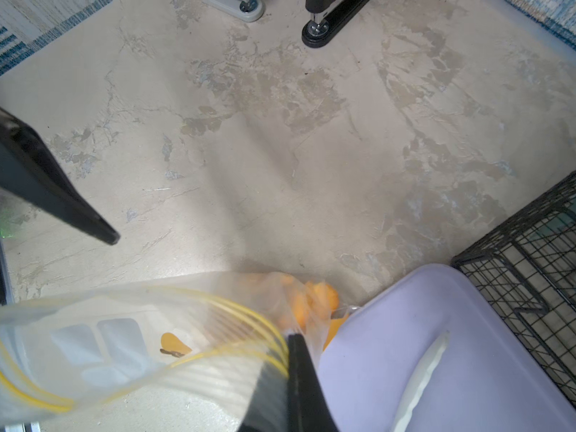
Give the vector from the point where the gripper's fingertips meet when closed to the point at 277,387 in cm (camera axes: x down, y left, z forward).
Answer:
(-0.5, 0.4, -2.6)

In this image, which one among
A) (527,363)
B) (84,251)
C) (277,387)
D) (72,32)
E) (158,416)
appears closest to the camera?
(277,387)

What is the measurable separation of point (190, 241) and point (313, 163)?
0.568 ft

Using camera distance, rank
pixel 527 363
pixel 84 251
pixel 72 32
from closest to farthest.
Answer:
pixel 527 363, pixel 84 251, pixel 72 32

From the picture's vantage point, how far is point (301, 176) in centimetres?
29.5

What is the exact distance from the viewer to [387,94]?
0.305 meters

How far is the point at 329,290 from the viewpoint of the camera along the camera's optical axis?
0.836 feet

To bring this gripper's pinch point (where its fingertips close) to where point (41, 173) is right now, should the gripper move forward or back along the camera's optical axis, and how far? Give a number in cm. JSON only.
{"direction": "forward", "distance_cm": 2.0}

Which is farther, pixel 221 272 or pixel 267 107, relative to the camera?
pixel 267 107

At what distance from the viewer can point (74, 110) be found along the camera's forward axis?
37.9cm

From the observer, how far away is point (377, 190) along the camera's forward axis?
27.7 cm

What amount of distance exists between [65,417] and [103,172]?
0.273m

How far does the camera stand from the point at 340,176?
0.943ft

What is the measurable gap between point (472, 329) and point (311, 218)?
0.183m

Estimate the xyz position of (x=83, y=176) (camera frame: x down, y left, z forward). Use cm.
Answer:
(-5.3, 29.1, 34.4)

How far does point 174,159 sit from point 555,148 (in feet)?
1.465

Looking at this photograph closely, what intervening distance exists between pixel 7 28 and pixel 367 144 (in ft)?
2.133

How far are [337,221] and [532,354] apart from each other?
0.203 metres

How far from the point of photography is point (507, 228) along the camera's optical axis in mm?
240

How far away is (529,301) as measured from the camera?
8.86 inches

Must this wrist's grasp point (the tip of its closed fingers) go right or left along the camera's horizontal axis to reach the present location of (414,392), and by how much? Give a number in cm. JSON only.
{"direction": "right", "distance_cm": 11.5}

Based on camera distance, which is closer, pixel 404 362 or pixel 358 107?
pixel 404 362

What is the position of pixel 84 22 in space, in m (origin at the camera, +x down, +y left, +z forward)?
(-0.321, 0.362, 0.429)

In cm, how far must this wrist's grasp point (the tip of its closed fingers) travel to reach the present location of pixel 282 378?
2.2

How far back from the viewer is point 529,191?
0.253 metres

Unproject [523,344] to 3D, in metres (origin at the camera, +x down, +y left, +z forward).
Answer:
(0.108, -0.212, 0.219)
